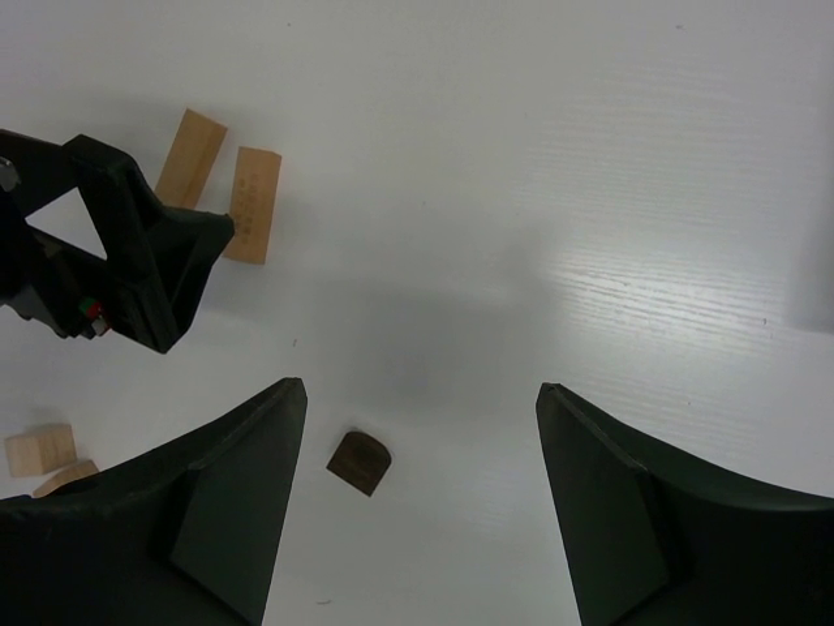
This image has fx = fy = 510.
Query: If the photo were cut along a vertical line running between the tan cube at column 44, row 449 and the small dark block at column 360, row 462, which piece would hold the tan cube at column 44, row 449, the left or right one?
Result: left
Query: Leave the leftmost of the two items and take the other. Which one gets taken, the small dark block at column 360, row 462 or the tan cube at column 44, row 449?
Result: the small dark block
